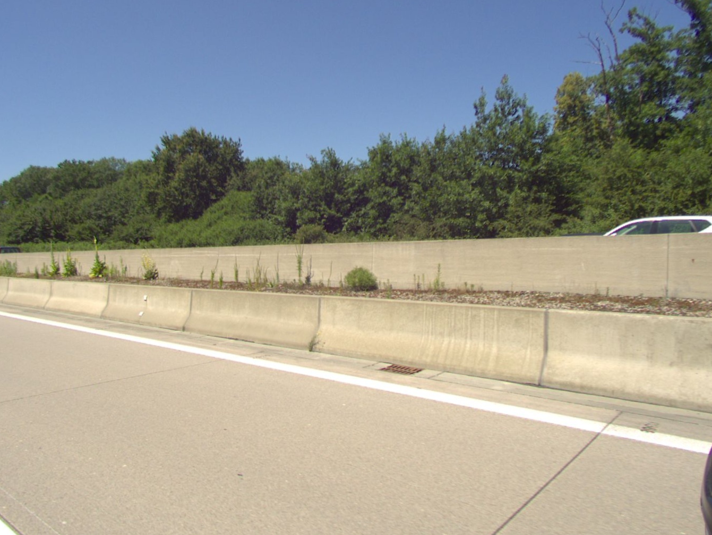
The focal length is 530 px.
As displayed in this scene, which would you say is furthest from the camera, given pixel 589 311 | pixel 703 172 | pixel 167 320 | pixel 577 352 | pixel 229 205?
pixel 229 205

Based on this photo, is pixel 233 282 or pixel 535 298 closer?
pixel 535 298

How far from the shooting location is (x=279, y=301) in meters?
8.90

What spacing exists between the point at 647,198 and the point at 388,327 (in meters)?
25.1

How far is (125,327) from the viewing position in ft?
36.7

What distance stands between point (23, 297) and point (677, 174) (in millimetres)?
29463

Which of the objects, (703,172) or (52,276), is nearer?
(52,276)

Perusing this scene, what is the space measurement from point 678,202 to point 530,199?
22.9 feet

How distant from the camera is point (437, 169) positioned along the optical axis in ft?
124

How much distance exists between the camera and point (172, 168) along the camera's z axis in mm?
63220

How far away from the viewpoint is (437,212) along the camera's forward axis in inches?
1483

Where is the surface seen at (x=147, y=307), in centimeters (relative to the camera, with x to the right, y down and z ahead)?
(-464, 87, 1151)

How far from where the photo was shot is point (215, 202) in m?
64.3

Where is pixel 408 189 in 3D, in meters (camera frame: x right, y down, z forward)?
(3.94, -5.85, 40.91)

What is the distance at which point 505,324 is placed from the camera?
6511 millimetres

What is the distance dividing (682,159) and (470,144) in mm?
11864

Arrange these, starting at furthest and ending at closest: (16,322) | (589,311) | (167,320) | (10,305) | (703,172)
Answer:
(703,172) > (10,305) > (16,322) > (167,320) > (589,311)

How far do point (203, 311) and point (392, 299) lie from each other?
3.77m

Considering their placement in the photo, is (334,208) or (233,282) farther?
(334,208)

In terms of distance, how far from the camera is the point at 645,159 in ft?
94.9

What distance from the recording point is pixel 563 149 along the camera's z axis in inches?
1420

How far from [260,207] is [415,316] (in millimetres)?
45739

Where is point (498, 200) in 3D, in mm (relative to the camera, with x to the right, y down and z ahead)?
(8821, -4057, 33554)
